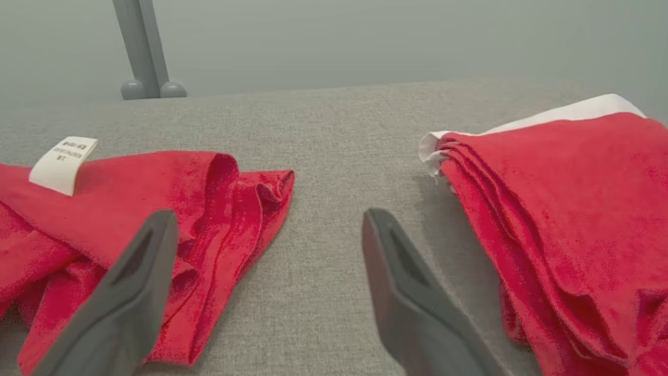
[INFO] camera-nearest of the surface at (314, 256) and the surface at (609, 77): surface at (314, 256)
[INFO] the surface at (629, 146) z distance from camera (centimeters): 26
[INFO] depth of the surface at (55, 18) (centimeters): 61
